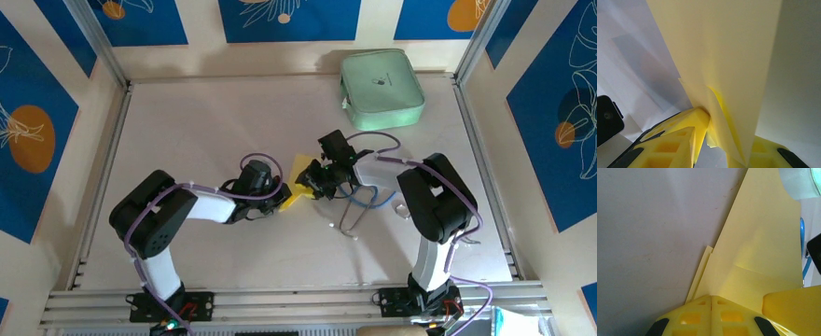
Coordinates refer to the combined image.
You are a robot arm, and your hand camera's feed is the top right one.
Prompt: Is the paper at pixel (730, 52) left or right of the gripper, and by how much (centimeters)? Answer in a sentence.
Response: For the fingers to line up with the paper at pixel (730, 52), the hand should shift 1.0 centimeters right.

